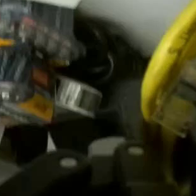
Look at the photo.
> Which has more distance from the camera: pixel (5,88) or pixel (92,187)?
Pixel (5,88).
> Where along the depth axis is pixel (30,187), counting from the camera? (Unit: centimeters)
10.7 cm.
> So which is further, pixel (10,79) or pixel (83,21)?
Pixel (83,21).
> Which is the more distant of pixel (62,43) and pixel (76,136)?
Pixel (76,136).
